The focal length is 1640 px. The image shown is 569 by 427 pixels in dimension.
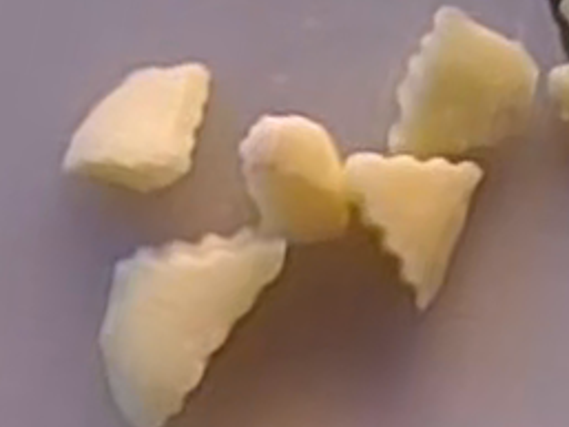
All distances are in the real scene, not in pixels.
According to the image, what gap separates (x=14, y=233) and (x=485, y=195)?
111mm

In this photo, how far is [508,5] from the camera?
39.2 cm

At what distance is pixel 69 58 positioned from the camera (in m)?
0.391

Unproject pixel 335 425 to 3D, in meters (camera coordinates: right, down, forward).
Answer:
(0.012, 0.049, 0.379)

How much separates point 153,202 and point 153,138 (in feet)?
0.070

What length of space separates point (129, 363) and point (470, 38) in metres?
0.107

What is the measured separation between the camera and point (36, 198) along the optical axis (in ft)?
1.274

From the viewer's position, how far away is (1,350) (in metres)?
0.385

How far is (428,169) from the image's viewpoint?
1.219 ft

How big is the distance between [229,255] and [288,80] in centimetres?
4.8

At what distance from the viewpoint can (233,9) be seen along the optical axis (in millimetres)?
391

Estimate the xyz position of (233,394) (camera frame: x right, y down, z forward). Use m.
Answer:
(-0.012, 0.042, 0.379)

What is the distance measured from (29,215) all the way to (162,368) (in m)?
0.051

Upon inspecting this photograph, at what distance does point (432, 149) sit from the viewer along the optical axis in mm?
376

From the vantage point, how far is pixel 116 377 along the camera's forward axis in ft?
1.235

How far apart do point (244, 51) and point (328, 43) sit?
0.066ft

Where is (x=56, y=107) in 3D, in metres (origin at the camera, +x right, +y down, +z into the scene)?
(-0.053, -0.025, 0.391)

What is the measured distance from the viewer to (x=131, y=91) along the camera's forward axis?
1.261 feet
